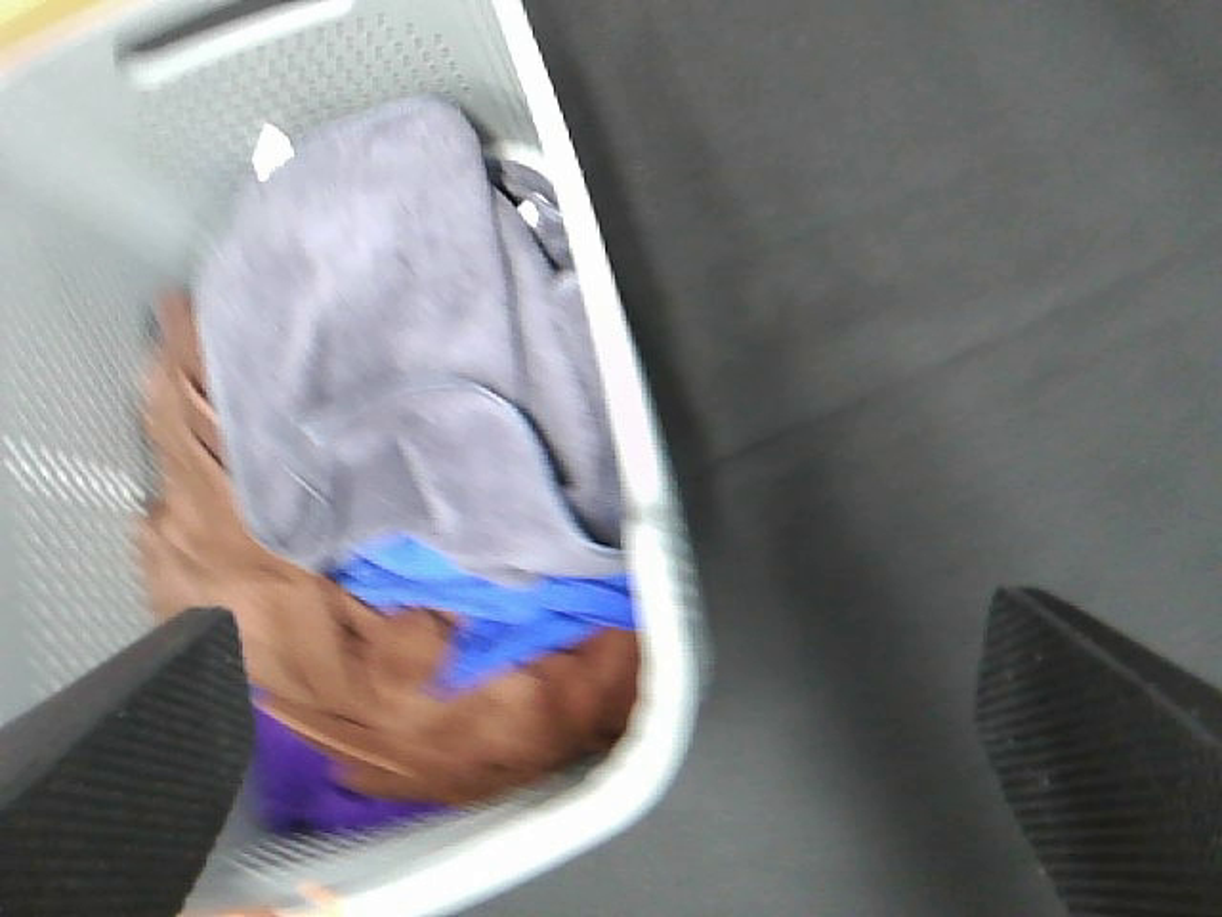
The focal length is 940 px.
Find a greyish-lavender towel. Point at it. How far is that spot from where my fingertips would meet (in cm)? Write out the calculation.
Where the fingertips would meet: at (606, 664), depth ≈ 12.1 cm
Greyish-lavender towel: at (405, 386), depth ≈ 43.0 cm
Forward = object depth − fingertip depth = 43.0 − 12.1 = 30.9 cm
Right of the fingertips ≈ -9.2 cm
Down from the fingertips ≈ -4.5 cm
Straight-line distance = √(forward² + right² + down²) = √(30.9² + (-9.2)² + (-4.5)²) = 32.6 cm
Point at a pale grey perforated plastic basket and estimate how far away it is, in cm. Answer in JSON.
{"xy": [128, 132], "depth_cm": 47.8}
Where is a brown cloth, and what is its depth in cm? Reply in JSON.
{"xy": [340, 669], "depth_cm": 43.2}
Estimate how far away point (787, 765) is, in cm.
43.9
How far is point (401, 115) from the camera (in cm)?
47.3
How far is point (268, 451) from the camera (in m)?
0.448
